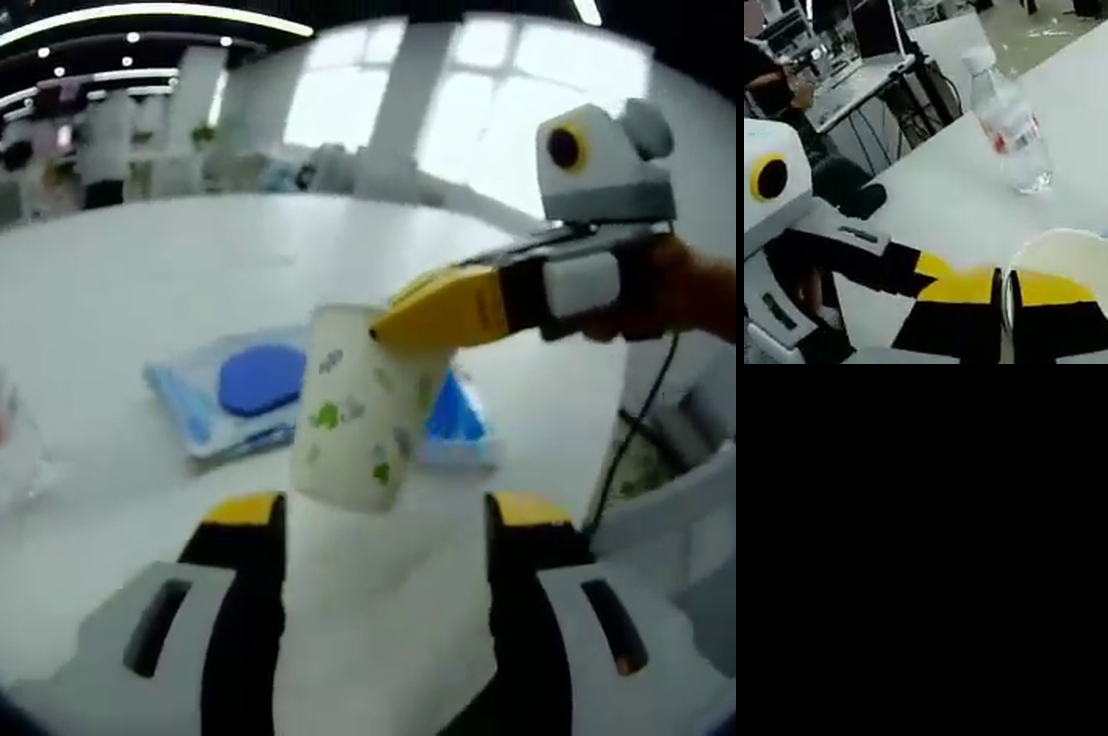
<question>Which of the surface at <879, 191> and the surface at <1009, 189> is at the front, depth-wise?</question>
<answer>the surface at <1009, 189></answer>
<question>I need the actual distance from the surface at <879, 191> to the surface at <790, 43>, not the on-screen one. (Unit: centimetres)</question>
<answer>approximately 511.9 cm</answer>
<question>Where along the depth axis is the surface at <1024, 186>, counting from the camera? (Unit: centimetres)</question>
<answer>approximately 38.2 cm</answer>
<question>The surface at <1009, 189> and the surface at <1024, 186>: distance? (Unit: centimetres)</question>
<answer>approximately 3.1 cm</answer>
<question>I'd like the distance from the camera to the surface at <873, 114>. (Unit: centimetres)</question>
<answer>approximately 170.0 cm</answer>
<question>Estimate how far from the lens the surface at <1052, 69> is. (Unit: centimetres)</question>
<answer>approximately 62.9 cm</answer>
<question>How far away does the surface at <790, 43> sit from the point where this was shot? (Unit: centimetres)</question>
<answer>approximately 467.2 cm</answer>
